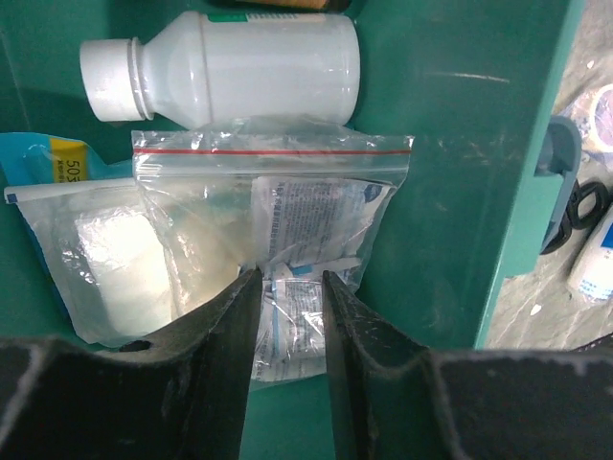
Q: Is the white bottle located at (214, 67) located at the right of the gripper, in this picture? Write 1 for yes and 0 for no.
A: 0
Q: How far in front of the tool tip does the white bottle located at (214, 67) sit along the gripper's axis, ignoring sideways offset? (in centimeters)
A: 4.5 cm forward.
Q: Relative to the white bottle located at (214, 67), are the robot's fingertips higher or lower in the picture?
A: Lower.
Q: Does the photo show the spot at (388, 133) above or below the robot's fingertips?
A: Above.
